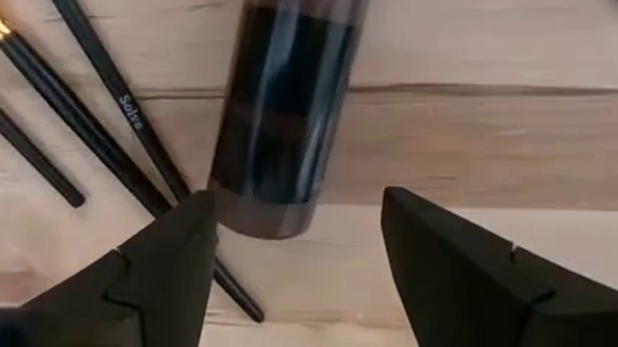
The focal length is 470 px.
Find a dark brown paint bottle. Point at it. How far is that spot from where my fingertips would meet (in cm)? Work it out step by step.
Where the fingertips would meet: at (308, 203), depth ≈ 10.9 cm
Dark brown paint bottle: at (288, 81), depth ≈ 12.0 cm
Ahead = object depth − fingertip depth = 12.0 − 10.9 = 1.1 cm
Right of the fingertips ≈ -0.4 cm
Down from the fingertips ≈ -2.9 cm
Total distance = √(ahead² + right² + down²) = √(1.1² + (-0.4)² + (-2.9)²) = 3.1 cm
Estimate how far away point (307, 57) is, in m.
0.119
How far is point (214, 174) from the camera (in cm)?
13.4
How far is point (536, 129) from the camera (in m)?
0.159
